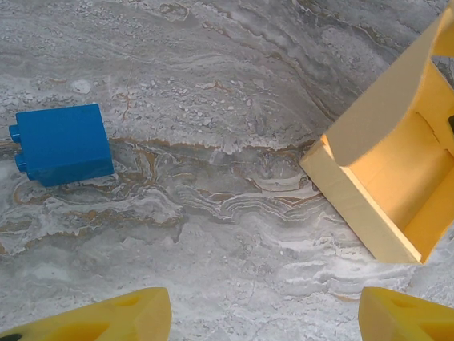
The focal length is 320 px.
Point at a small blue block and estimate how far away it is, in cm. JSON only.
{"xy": [65, 142], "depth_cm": 16.0}
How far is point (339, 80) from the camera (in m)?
0.284
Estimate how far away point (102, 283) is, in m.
0.178
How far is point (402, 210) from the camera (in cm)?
26.6
